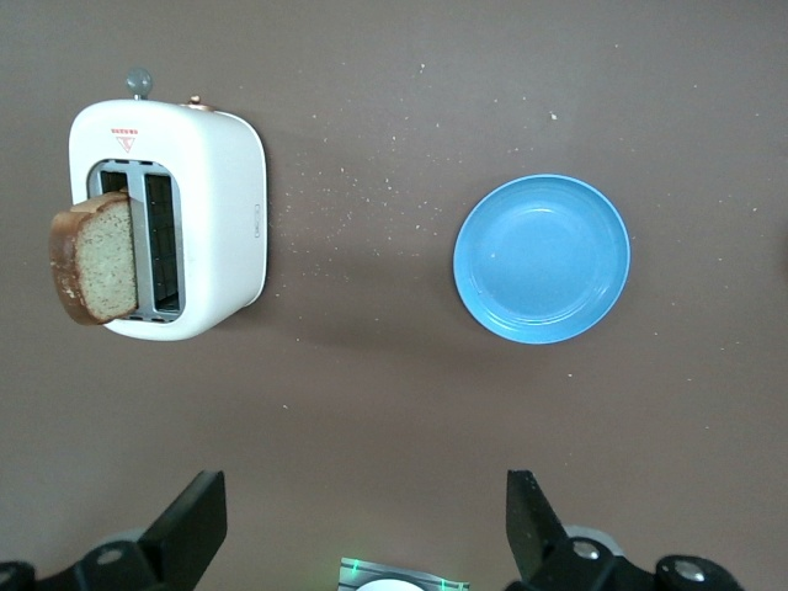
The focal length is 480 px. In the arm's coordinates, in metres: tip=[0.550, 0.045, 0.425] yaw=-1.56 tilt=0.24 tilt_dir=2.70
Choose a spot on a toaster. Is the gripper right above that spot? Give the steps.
Toaster: pixel (187, 163)
Going straight down, the gripper lands at: (426, 245)
Gap right in the image ≈ -0.199 m
Gap up in the image ≈ 0.105 m
Image right, in the arm's axes = (cos(yaw), sin(yaw)) = (cos(-1.56), sin(-1.56)) = (0.011, -1.000)
Image up, in the arm's axes = (-sin(yaw), cos(yaw)) = (1.000, 0.011)
Move = gap right · image right + gap up · image up = -0.199 · (0.011, -1.000) + 0.105 · (1.000, 0.011) = (0.103, 0.200) m
Goal = tip + move = (0.550, 0.045) + (0.103, 0.200) = (0.653, 0.245) m
Length of the move = √(0.103² + 0.200²) = 0.225 m
Lined up (within 0.02 m)? 0.225 ≥ 0.02, so no
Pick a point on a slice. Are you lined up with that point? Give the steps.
Slice: pixel (91, 240)
Going straight down, the gripper lands at: (426, 245)
Gap right in the image ≈ -0.264 m
Gap up in the image ≈ 0.047 m
Image right, in the arm's axes = (cos(yaw), sin(yaw)) = (cos(-1.56), sin(-1.56)) = (0.011, -1.000)
Image up, in the arm's axes = (-sin(yaw), cos(yaw)) = (1.000, 0.011)
Move = gap right · image right + gap up · image up = -0.264 · (0.011, -1.000) + 0.047 · (1.000, 0.011) = (0.044, 0.265) m
Goal = tip + move = (0.550, 0.045) + (0.044, 0.265) = (0.594, 0.310) m
Length of the move = √(0.044² + 0.265²) = 0.269 m
Lined up (within 0.02 m)? 0.269 ≥ 0.02, so no
